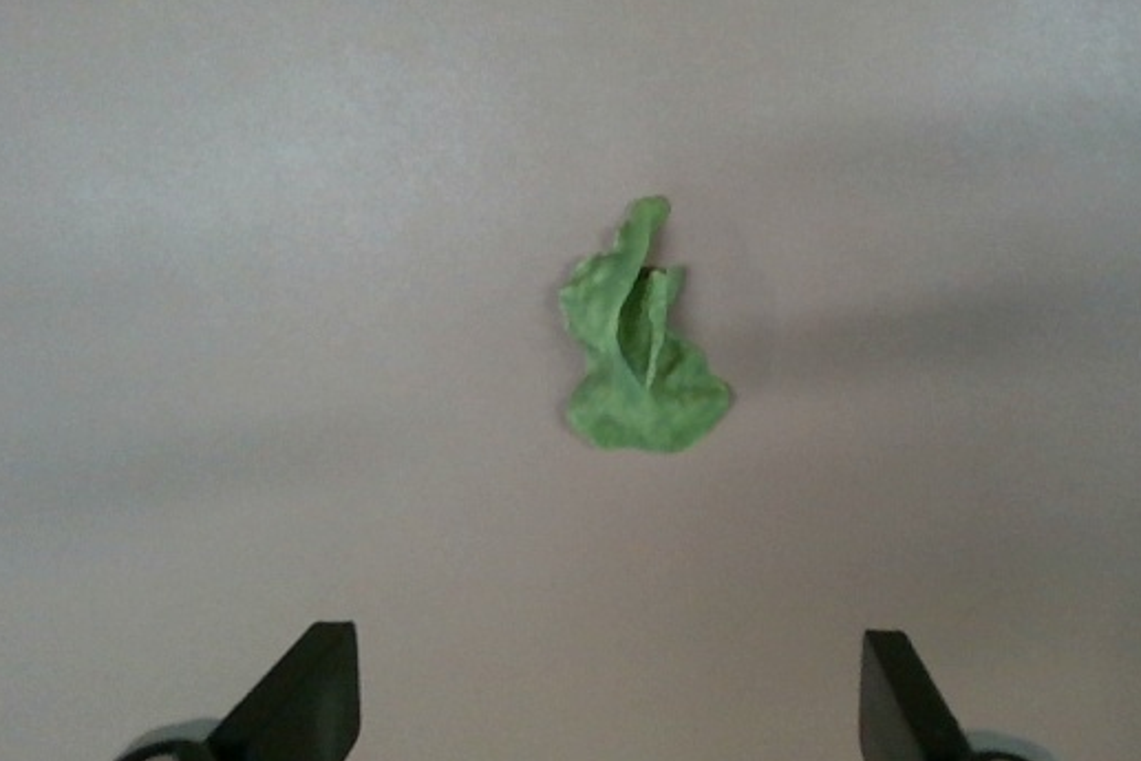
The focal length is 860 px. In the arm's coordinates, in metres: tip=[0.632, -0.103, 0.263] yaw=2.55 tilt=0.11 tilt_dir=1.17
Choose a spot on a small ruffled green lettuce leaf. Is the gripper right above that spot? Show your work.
Small ruffled green lettuce leaf: pixel (649, 393)
Spot straight below the gripper: (631, 391)
Error right in the picture: about 0.008 m
Error up in the picture: about -0.002 m
Picture right, in the arm's axes = (cos(yaw), sin(yaw)) = (cos(2.55), sin(2.55)) = (-0.830, 0.558)
Picture up, in the arm's axes = (-sin(yaw), cos(yaw)) = (-0.558, -0.830)
Move = error right * picture right + error up * picture up = 0.008 * (-0.830, 0.558) + (-0.002) * (-0.558, -0.830) = (-0.006, 0.006) m
New position = tip + move = (0.632, -0.103) + (-0.006, 0.006) = (0.626, -0.097) m
Length of the move = sqrt((-0.006)^2 + 0.006^2) = 0.008 m
Lined up (within 0.02 m)? 0.008 < 0.02, so yes
